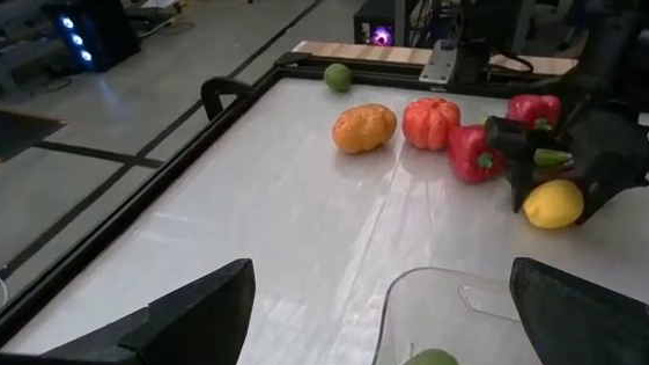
**Question:** Measure how far the yellow lemon near 554,202 is from the gripper's fingertips. Roughly is fine. Reply in plain English.
**Answer:** Measured at the fingertips, my distance to the yellow lemon near 554,202 is 14 in.

